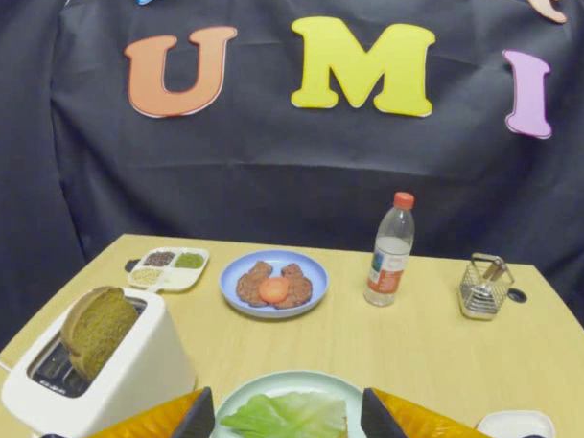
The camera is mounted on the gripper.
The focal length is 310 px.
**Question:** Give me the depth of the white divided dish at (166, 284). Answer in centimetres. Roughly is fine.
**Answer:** approx. 55 centimetres

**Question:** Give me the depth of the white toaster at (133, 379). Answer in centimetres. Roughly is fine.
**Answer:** approx. 20 centimetres

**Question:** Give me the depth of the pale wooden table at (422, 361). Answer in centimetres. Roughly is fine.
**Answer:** approx. 39 centimetres

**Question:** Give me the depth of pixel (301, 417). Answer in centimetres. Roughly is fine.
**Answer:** approx. 28 centimetres

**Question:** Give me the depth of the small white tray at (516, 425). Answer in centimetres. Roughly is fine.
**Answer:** approx. 23 centimetres

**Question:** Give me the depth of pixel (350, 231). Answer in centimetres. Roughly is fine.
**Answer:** approx. 84 centimetres

